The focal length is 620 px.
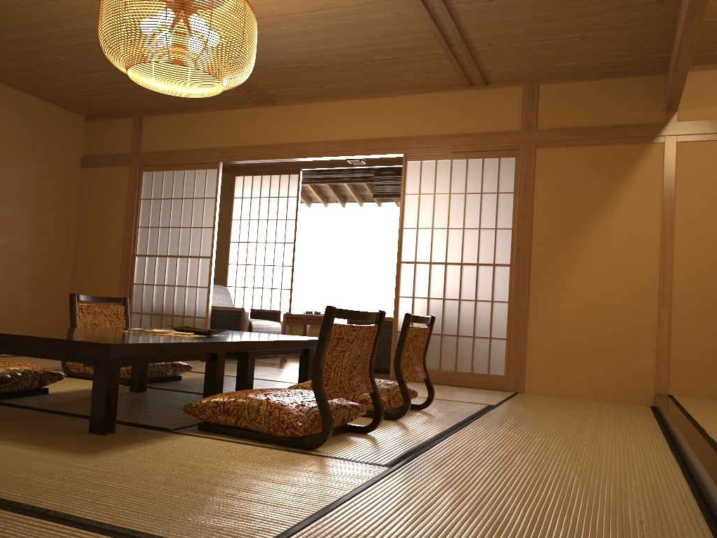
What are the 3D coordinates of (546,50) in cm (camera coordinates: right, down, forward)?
(135, -157, 452)

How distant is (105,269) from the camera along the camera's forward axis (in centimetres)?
657

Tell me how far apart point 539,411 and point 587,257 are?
58.2 inches

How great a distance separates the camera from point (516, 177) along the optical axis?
198 inches

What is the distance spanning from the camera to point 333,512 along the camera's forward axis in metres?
1.61

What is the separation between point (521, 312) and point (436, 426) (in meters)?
2.12

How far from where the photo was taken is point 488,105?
203 inches

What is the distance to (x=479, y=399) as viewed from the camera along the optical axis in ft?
13.9

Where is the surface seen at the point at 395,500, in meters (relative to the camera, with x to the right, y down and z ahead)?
(0.10, 0.65, 1.75)

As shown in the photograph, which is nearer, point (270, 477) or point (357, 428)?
point (270, 477)

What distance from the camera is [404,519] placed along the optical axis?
5.20 ft

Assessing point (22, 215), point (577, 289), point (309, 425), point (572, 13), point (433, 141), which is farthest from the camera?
point (22, 215)

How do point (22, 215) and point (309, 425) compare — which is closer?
point (309, 425)

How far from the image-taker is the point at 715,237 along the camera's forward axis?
14.6ft

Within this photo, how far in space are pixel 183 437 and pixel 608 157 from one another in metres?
3.82

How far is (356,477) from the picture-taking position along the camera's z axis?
1965mm

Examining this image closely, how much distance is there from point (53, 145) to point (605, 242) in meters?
5.45

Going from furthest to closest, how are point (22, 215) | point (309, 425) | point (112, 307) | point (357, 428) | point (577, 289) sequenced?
1. point (22, 215)
2. point (577, 289)
3. point (112, 307)
4. point (357, 428)
5. point (309, 425)

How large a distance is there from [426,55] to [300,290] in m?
10.1

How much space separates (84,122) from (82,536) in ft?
21.1

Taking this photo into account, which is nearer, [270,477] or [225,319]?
[270,477]

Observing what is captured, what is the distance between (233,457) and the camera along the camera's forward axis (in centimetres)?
212

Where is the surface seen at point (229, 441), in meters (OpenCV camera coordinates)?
(-0.50, 0.66, 2.39)
